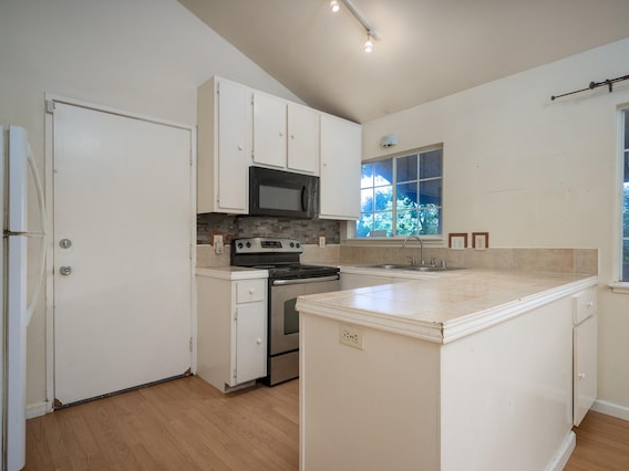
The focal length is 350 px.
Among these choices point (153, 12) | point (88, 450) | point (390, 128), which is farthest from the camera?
point (390, 128)

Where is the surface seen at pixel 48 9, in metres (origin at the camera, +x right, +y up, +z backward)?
(-1.77, 1.51, -2.35)

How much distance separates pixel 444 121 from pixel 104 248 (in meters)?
2.99

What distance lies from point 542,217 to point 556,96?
869 millimetres

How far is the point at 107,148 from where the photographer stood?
102 inches

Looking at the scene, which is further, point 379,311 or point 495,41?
point 495,41

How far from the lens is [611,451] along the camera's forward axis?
1.83 metres

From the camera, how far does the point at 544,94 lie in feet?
8.26

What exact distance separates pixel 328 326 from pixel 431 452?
1.59 feet

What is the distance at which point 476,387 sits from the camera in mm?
1024

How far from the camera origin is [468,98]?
295cm

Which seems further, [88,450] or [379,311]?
[88,450]

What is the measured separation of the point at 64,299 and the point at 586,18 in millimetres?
3849

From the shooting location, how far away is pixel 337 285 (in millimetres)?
3144

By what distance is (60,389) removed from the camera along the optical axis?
2382 mm

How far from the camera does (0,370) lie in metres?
1.55

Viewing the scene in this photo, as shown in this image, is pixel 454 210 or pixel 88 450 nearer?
pixel 88 450

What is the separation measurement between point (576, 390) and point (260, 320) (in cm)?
203

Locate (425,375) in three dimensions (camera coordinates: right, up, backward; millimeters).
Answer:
(300, -376, -923)

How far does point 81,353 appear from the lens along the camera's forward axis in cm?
246

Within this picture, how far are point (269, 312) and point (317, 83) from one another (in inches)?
88.4

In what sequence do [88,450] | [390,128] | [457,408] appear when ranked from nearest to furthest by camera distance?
[457,408], [88,450], [390,128]

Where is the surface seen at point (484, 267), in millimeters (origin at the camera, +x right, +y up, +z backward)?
(1410, -262, -2833)
